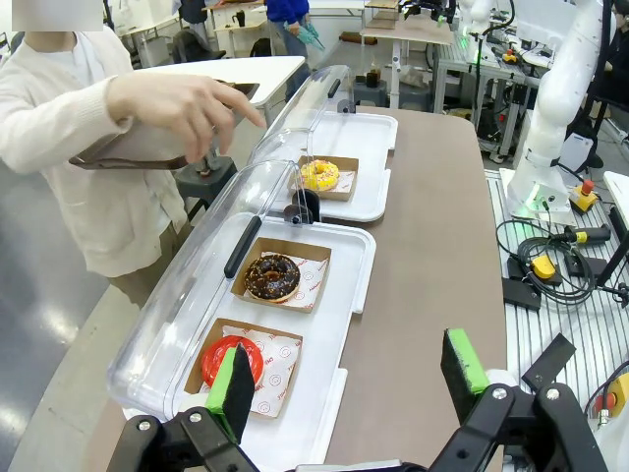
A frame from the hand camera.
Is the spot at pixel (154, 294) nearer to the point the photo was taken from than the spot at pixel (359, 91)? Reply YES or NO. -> YES.
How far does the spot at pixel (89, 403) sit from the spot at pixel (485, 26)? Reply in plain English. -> 10.3 ft
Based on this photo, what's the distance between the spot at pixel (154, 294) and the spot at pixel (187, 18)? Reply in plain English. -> 12.5 ft or so.
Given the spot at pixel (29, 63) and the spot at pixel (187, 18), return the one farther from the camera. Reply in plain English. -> It's the spot at pixel (187, 18).
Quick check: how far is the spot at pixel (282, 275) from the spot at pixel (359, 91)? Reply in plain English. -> Roughly 7.4 ft in a straight line.
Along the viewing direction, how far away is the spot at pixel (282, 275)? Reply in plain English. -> The depth is 1.9 ft.
